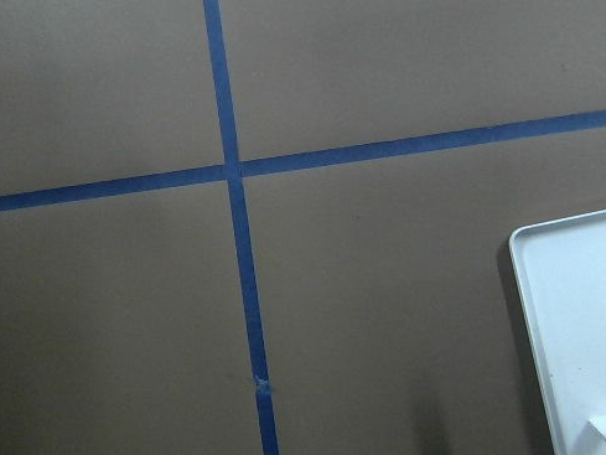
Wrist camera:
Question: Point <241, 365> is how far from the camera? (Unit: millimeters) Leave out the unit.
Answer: 362

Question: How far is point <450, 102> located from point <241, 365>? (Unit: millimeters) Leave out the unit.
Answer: 205

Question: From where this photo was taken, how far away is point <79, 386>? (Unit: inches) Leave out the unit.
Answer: 14.8

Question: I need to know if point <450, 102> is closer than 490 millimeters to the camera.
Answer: yes

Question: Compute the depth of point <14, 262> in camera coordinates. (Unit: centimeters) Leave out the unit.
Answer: 38.1

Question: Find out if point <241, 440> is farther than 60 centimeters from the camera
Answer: no

